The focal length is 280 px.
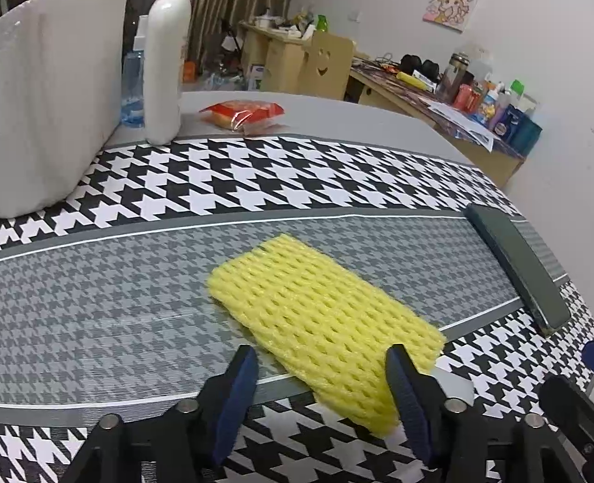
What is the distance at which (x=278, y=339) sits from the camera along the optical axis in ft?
0.395

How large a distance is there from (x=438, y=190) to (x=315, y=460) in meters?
0.287

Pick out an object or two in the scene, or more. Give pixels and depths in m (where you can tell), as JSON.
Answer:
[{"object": "yellow foam net sleeve", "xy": [318, 320]}, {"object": "white foam block", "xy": [37, 94]}, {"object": "pump lotion bottle", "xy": [164, 62], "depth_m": 0.179}, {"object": "red packet", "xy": [242, 113], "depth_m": 0.260}]

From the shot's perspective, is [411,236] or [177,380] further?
[411,236]

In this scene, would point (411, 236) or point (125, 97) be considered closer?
point (411, 236)

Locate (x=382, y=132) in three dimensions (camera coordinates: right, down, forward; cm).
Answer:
(11.7, -15.5, 36.6)

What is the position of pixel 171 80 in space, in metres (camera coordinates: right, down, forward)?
(-0.108, -0.138, 0.196)

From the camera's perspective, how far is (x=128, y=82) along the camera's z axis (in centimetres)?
22.9

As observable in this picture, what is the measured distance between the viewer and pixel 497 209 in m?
0.272

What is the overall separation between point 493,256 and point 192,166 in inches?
11.19

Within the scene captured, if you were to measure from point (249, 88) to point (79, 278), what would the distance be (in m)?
2.443

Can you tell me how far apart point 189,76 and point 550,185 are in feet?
10.423

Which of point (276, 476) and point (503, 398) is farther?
point (503, 398)

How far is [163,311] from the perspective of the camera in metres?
0.128

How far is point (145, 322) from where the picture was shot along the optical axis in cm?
12.1

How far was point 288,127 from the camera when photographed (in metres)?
0.301

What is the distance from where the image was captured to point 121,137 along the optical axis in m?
0.237

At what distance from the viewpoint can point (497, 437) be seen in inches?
2.01
